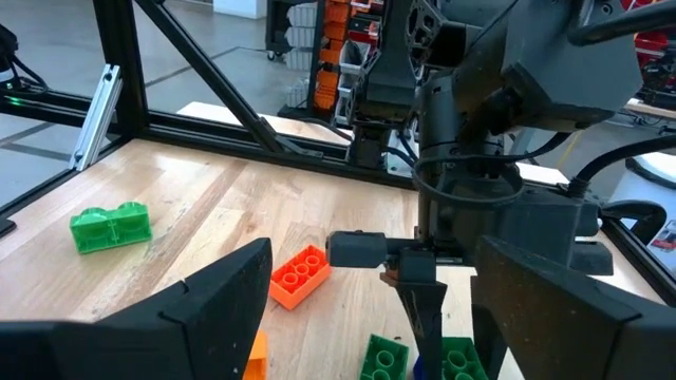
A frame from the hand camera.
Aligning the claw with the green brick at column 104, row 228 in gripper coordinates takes 23.6 centimetres to the left and 9.0 centimetres down.
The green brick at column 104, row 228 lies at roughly 32.2 centimetres from the camera.
